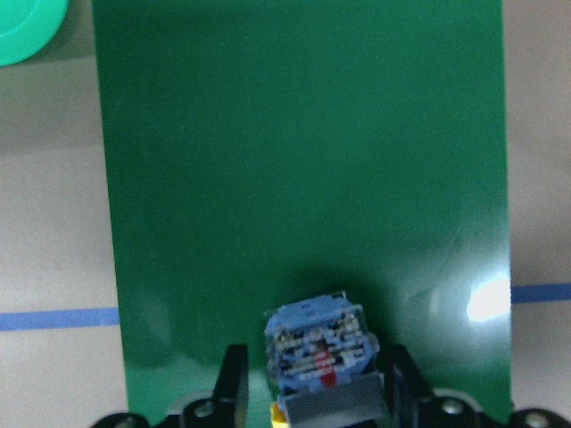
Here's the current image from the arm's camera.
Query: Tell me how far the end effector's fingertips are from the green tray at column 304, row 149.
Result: 3.3 in.
